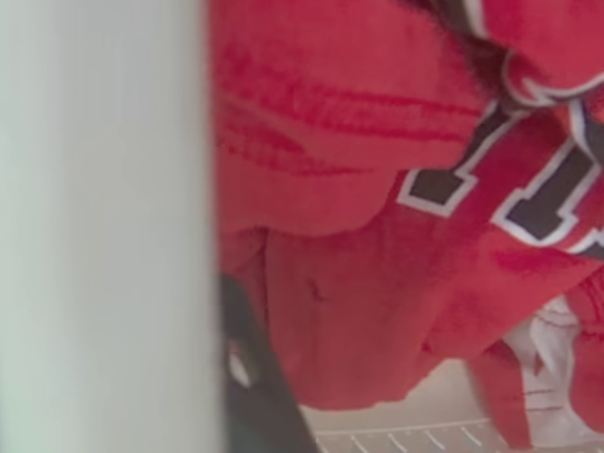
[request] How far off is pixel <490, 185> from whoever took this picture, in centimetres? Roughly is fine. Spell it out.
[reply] sixteen centimetres
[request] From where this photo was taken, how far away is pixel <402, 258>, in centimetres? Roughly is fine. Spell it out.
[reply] seventeen centimetres
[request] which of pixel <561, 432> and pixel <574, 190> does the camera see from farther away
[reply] pixel <561, 432>
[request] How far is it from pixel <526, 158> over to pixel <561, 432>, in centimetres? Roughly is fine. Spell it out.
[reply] twelve centimetres
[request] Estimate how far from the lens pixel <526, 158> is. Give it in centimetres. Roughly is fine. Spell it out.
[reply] sixteen centimetres
